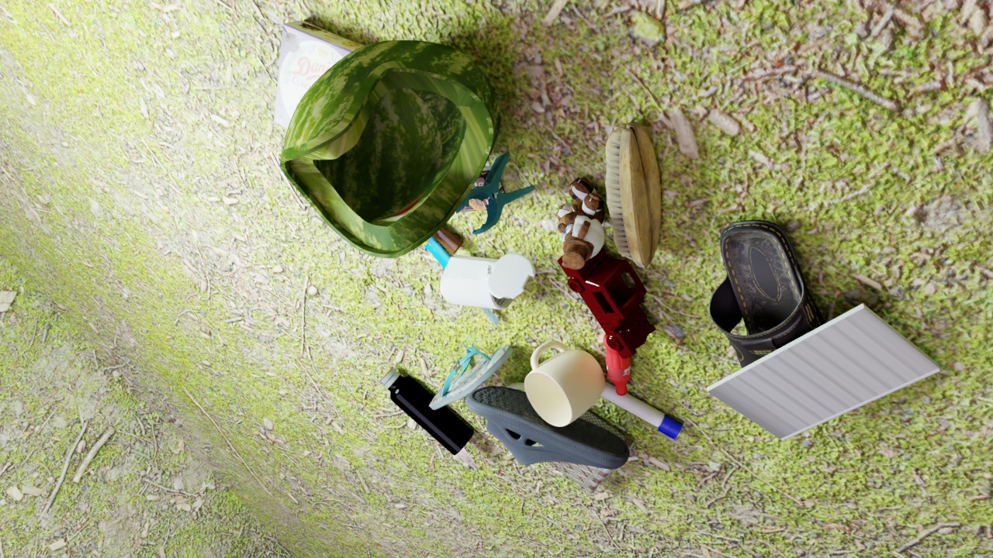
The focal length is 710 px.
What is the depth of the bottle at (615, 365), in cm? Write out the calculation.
Edge pixels: (609, 336), (616, 391)
Physical span across the view ≈ 8.1 cm
Apparent span = √((616 - 609)² + (391 - 336)²) = 55 px
Depth = focal length · physical span / apparent span = 710 · 8.1 / 55 = 104.6 cm
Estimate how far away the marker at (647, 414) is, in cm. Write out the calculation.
Edge pixels: (603, 390), (679, 432)
Physical span across the view ≈ 13.4 cm
Apparent span = √((679 - 603)² + (432 - 390)²) = 87 px
Depth = focal length · physical span / apparent span = 710 · 13.4 / 87 = 109.4 cm
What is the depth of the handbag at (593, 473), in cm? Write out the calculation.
Edge pixels: (613, 425), (575, 482)
Physical span across the view ≈ 11.9 cm
Apparent span = √((613 - 575)² + (482 - 425)²) = 69 px
Depth = focal length · physical span / apparent span = 710 · 11.9 / 69 = 122.4 cm
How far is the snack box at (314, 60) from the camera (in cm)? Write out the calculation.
Edge pixels: (353, 41), (276, 123)
Physical span across the view ≈ 15.6 cm
Apparent span = √((353 - 276)² + (123 - 41)²) = 112 px
Depth = focal length · physical span / apparent span = 710 · 15.6 / 112 = 98.9 cm
